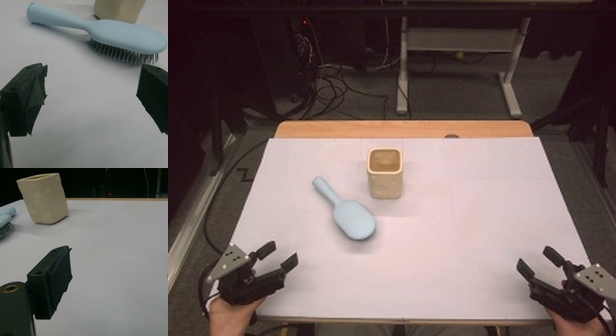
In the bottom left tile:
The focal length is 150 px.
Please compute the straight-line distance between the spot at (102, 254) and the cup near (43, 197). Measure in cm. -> Approximately 20.7 centimeters.
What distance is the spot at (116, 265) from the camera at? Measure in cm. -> Approximately 21.5 centimeters.
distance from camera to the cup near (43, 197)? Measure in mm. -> Approximately 359 millimeters.
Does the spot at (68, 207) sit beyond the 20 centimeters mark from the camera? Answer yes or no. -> Yes.
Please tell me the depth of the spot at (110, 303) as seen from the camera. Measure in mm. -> Approximately 165 millimeters.
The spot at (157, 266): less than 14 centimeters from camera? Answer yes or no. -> No.
